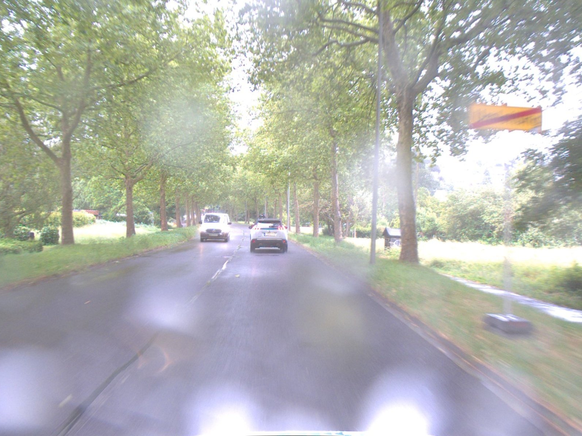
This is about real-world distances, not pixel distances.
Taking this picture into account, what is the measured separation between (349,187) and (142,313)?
4165 centimetres

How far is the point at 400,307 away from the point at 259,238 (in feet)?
54.3

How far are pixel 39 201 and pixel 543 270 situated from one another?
30.9m

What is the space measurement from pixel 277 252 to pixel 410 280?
14212 millimetres

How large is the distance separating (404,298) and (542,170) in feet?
43.6

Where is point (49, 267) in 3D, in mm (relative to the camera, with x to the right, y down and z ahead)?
(-6284, 1228, 15315)

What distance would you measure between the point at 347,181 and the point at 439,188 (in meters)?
38.8

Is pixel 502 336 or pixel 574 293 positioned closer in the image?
pixel 502 336

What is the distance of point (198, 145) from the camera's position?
135ft

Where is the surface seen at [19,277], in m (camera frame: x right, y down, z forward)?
(-6.00, 1.24, 13.03)

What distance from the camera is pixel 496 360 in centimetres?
621

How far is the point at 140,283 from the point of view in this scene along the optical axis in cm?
1364

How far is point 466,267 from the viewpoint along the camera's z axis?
32.0m

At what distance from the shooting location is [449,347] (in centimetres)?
737

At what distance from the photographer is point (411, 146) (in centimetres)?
2340

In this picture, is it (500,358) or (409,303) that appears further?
(409,303)

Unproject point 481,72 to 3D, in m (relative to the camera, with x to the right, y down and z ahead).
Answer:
(2.49, -1.81, 7.69)

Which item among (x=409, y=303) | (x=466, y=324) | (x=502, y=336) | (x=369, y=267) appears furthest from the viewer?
(x=369, y=267)

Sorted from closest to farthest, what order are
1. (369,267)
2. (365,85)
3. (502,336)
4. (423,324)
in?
(502,336) → (423,324) → (369,267) → (365,85)

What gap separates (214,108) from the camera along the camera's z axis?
41.1 metres

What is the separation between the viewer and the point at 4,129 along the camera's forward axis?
2935 centimetres

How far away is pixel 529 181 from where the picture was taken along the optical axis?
21.6 meters

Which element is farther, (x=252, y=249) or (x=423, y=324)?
(x=252, y=249)
